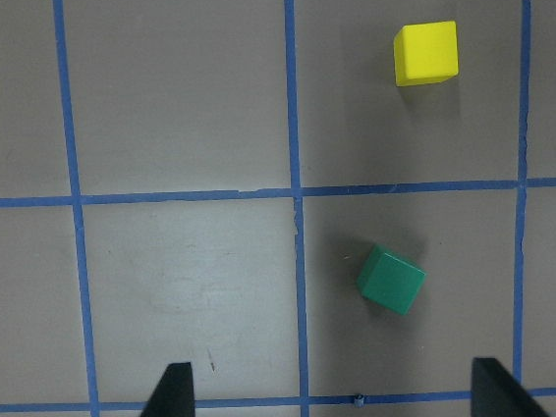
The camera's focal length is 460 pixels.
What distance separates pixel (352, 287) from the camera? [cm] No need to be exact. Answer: 50cm
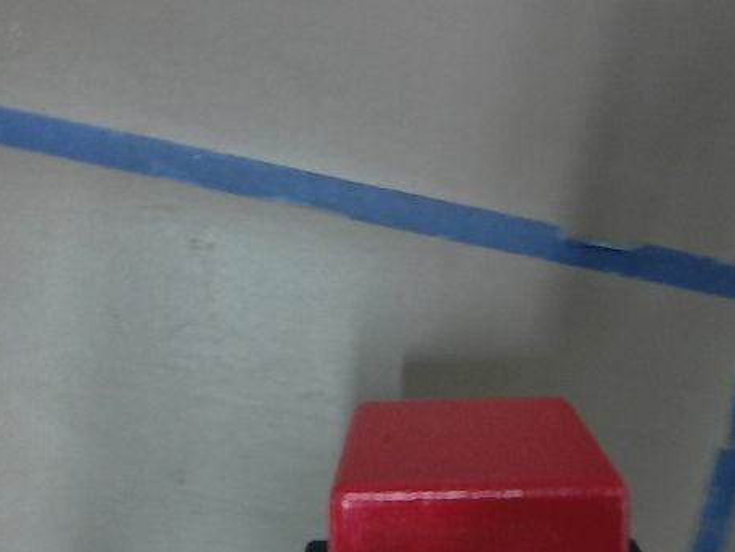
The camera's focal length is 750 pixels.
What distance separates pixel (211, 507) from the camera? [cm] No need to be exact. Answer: 21cm
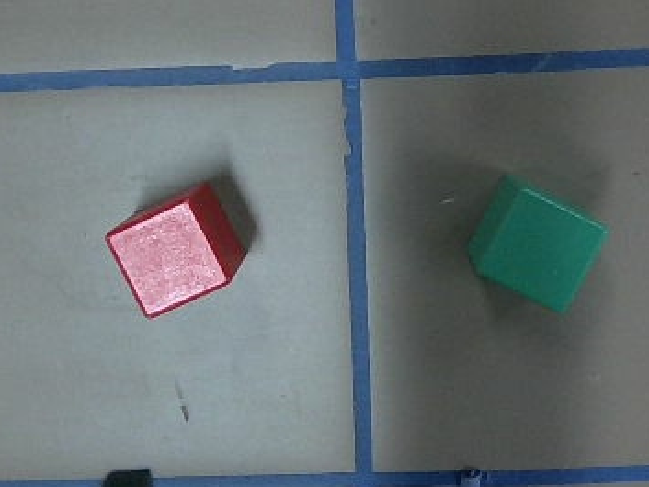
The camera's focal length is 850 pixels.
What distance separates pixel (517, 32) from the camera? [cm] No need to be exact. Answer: 44cm
